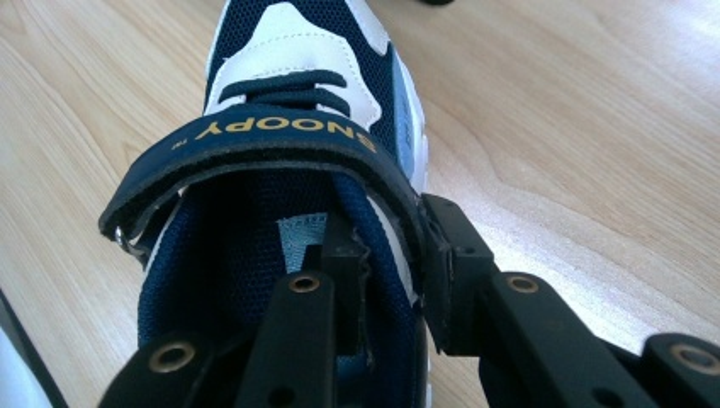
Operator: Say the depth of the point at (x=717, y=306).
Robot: 15.2 cm
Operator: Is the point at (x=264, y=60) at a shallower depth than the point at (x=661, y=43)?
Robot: Yes
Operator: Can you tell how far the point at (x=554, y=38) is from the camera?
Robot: 20.1 cm
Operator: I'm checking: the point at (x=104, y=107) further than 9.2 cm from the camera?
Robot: Yes
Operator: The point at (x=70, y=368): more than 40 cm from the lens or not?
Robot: No
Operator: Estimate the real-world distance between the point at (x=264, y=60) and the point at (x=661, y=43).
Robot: 20.5 cm
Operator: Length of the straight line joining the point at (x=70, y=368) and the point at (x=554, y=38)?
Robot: 30.6 cm
